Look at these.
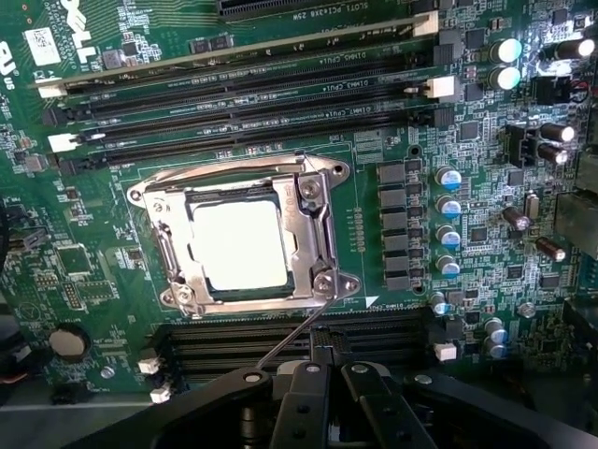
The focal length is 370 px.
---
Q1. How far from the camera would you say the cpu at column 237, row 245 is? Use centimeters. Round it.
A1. The depth at the cpu at column 237, row 245 is 16cm.

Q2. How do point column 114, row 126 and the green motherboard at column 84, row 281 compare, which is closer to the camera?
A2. Between point column 114, row 126 and the green motherboard at column 84, row 281, the one closer to the camera is point column 114, row 126.

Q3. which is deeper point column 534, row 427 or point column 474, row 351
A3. Comparing point column 534, row 427 with point column 474, row 351, the object at greater depth is point column 474, row 351.

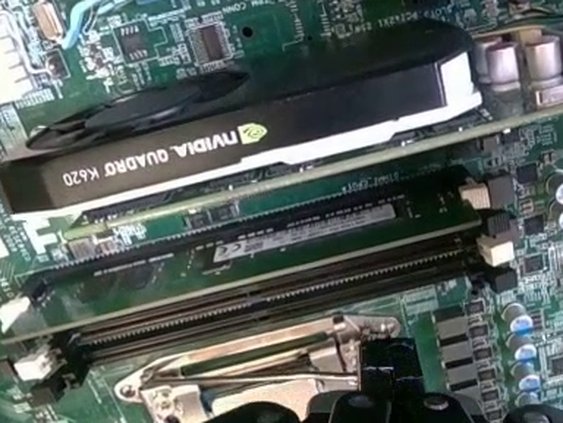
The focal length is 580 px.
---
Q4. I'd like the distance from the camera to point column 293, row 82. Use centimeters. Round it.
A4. The distance between the lens and point column 293, row 82 is 10cm.

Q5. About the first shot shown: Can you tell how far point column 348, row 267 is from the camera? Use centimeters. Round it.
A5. The photo places point column 348, row 267 at a depth of 17cm.

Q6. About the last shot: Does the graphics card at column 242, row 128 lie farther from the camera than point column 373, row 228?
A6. no

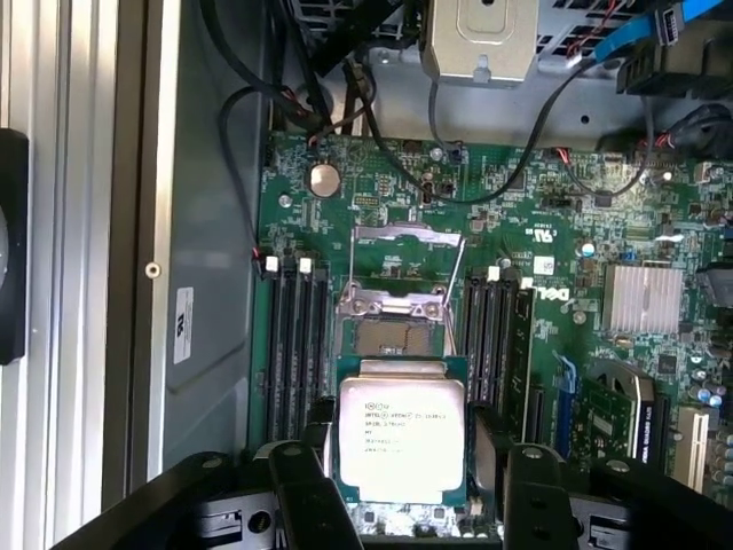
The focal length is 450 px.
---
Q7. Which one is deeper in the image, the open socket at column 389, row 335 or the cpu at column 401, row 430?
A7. Between the cpu at column 401, row 430 and the open socket at column 389, row 335, the more distant from the lens is the open socket.

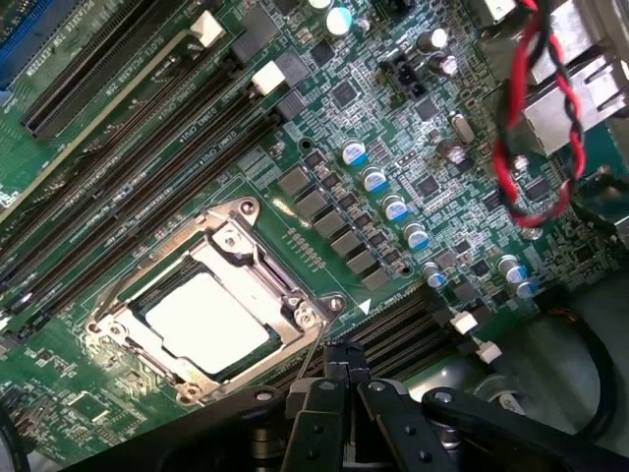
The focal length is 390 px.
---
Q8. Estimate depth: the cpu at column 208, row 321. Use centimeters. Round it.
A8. The photo places the cpu at column 208, row 321 at a depth of 16cm.

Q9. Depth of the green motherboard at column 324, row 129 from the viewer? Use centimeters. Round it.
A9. The range from the camera to the green motherboard at column 324, row 129 is 14cm.

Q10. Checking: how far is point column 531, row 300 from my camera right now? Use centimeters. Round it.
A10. In this image, the depth of point column 531, row 300 is roughly 17cm.

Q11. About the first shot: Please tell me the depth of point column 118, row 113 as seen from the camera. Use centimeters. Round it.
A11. Point column 118, row 113 appears at a camera distance of 15cm.

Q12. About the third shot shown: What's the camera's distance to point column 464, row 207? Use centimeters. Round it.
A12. Seen from the camera, point column 464, row 207 lies at a depth of 29cm.

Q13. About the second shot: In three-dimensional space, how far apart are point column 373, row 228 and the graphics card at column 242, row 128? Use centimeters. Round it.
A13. The graphics card at column 242, row 128 lies at a distance from point column 373, row 228 of about 7cm.

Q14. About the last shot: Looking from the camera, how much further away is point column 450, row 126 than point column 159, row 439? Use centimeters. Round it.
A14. Point column 450, row 126 is farther from the camera than point column 159, row 439 by 5cm.

